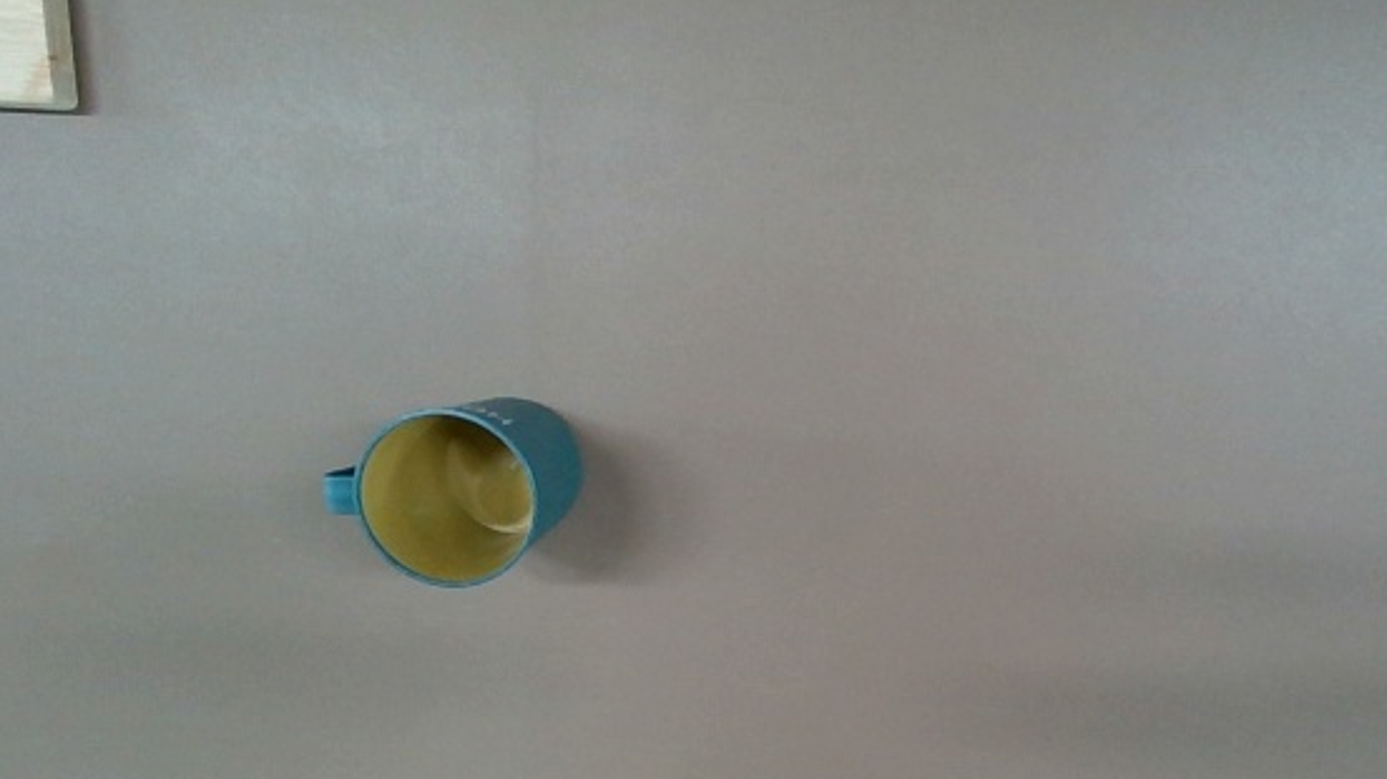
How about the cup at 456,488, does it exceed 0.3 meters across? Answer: No
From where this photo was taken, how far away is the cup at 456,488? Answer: Approx. 0.524 meters
